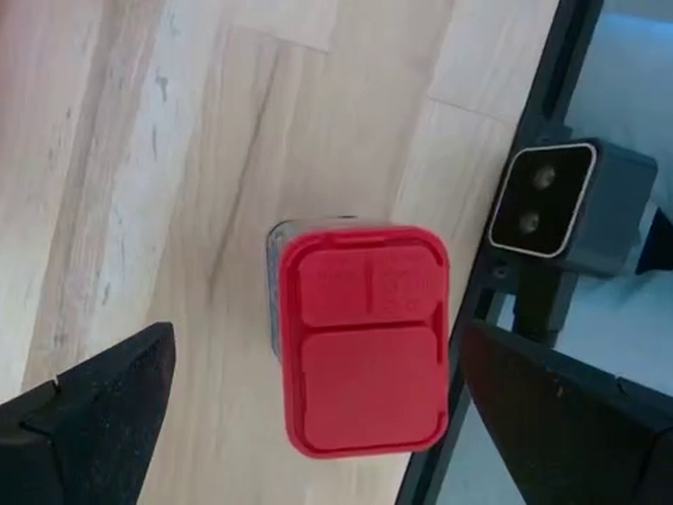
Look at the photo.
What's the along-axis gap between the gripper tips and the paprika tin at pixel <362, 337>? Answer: 1.4 centimetres.
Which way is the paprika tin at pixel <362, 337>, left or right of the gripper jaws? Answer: Right.
